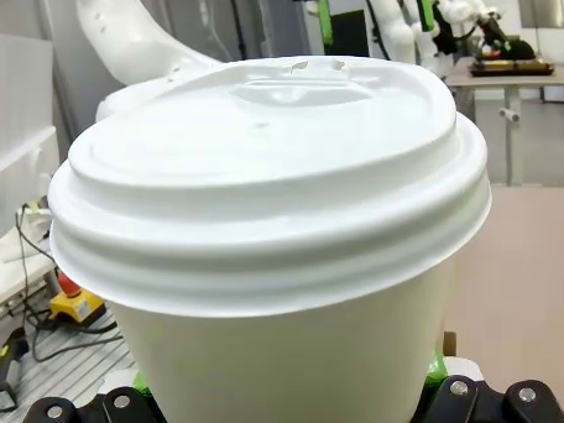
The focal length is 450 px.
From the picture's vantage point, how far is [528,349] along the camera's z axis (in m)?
0.34

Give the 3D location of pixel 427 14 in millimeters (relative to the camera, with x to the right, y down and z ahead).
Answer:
(134, -180, 371)

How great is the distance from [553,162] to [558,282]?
131.12 inches

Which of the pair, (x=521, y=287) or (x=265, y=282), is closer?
(x=265, y=282)

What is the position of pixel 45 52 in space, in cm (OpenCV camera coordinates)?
(-63.0, -42.7, 103.7)

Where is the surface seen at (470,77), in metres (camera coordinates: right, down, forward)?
(0.873, -0.615, 1.891)

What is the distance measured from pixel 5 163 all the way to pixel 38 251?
22.1cm

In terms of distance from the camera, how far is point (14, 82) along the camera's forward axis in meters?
0.80

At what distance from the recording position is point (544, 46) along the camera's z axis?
4.98 m

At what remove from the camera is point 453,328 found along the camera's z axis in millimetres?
400

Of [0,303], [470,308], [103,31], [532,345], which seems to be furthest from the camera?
[0,303]

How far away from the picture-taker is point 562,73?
1698 millimetres

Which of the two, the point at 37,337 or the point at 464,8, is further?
the point at 464,8

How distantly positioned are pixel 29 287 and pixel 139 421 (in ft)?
2.85

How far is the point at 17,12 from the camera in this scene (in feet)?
8.44

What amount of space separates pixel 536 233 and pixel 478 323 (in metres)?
0.21

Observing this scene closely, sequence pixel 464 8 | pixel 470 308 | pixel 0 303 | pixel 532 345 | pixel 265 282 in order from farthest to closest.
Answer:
pixel 464 8, pixel 0 303, pixel 470 308, pixel 532 345, pixel 265 282

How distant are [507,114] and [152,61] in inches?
64.32

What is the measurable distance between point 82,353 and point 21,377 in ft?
0.41

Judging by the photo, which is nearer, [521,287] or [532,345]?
[532,345]

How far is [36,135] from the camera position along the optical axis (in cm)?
99.4

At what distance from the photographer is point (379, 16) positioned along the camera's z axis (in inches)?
74.18

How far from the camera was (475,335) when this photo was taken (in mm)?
381
